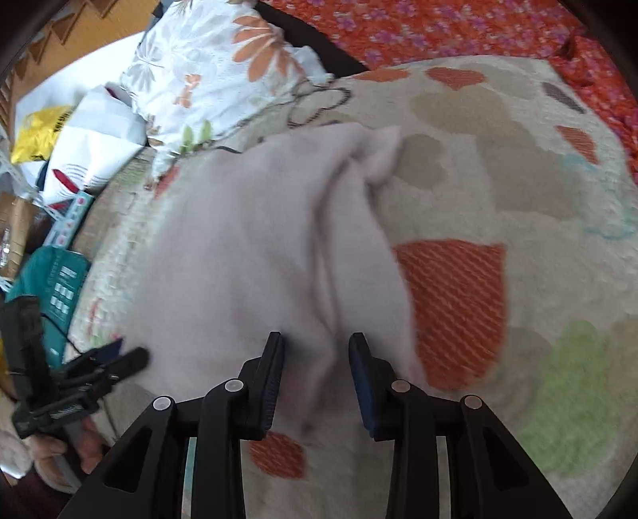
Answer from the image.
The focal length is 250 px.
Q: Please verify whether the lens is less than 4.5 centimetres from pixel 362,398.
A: no
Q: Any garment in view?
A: yes
